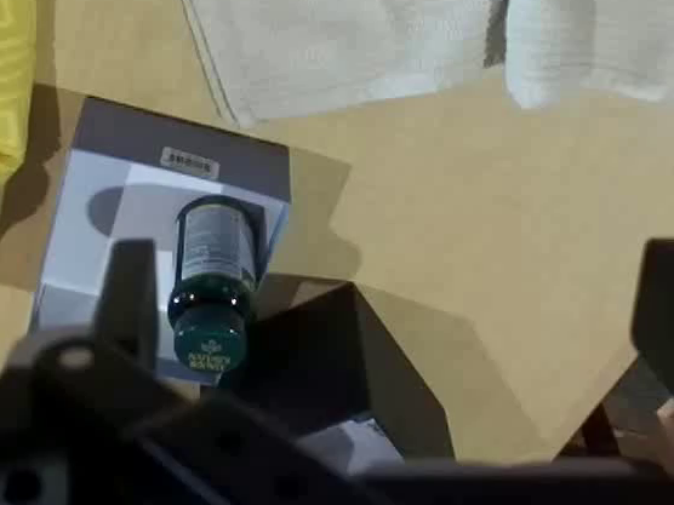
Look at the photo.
The surface at column 176, row 343 and the surface at column 541, row 395 are 32.0 cm apart.
Comparing how far the surface at column 541, row 395 and the surface at column 89, row 281 are from the camera, the nearer is the surface at column 89, row 281.
The straight-line distance between the surface at column 213, row 355 and the surface at column 515, row 171 is 21.5 cm.
